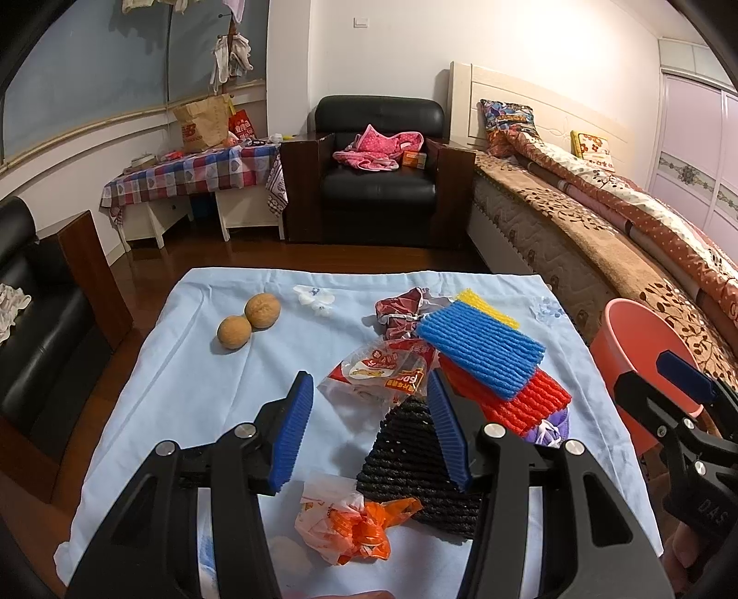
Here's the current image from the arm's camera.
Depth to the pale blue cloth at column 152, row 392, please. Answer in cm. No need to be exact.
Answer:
About 21 centimeters.
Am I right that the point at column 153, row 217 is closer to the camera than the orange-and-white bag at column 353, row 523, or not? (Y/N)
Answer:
N.
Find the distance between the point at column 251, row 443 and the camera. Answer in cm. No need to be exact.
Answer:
About 7 centimeters.
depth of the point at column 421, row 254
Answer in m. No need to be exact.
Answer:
About 1.38 meters.
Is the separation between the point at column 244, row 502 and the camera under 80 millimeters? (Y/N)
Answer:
Y.
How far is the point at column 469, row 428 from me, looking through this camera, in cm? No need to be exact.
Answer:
About 8 centimeters.
